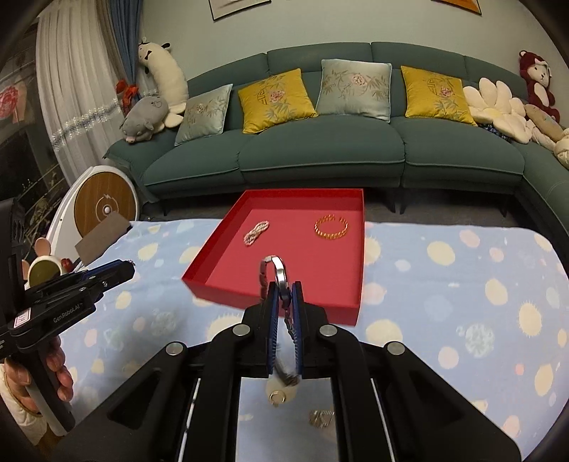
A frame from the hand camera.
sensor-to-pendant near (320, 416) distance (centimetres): 16
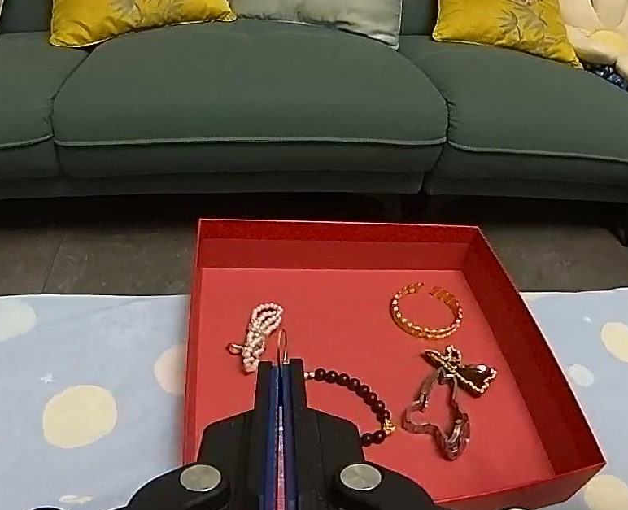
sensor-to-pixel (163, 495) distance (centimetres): 7
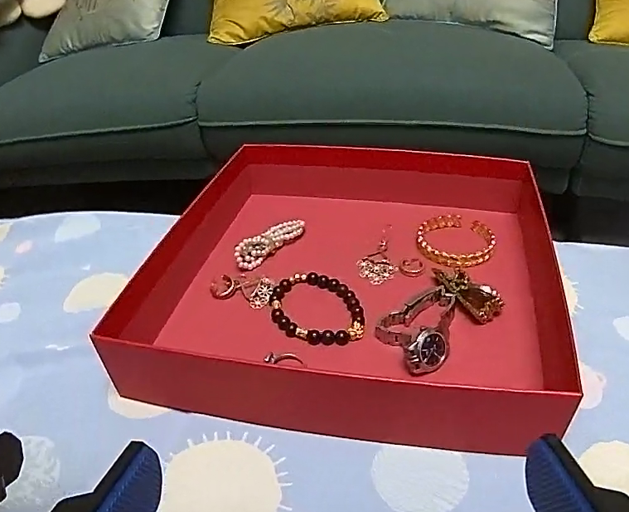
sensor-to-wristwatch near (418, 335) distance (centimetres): 27
